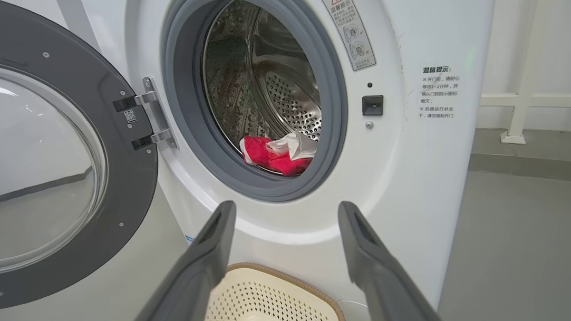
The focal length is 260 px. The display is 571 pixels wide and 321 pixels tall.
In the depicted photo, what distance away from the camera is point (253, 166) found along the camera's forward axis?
54.3 centimetres

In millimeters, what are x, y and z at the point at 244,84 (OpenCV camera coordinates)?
(-117, -215, 766)

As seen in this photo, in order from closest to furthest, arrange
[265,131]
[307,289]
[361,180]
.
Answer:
[361,180] → [307,289] → [265,131]

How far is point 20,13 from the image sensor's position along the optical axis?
0.346 metres

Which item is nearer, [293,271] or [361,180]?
[361,180]

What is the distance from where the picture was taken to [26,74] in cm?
36.1

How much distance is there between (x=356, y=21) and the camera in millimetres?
271

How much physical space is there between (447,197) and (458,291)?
1.422 ft

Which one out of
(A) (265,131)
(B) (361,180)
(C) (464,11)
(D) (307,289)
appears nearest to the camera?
(C) (464,11)

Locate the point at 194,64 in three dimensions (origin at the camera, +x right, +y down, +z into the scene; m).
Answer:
(-0.166, -0.175, 0.487)

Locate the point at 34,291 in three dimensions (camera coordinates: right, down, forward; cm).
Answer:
(-42.8, 22.0, 39.1)

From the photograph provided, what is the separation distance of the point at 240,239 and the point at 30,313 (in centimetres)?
73.0

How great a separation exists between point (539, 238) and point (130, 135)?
99.6 centimetres

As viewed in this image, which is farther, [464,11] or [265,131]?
[265,131]

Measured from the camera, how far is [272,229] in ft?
1.582

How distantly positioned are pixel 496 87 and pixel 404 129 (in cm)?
100.4

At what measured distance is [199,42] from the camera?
0.465 m

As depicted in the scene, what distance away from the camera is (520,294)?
1.705 ft

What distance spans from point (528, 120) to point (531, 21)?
36.7cm

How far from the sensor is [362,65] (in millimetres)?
285

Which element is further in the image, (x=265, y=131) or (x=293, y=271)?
(x=265, y=131)

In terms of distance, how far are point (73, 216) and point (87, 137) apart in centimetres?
14.1

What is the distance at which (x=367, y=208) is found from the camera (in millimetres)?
336
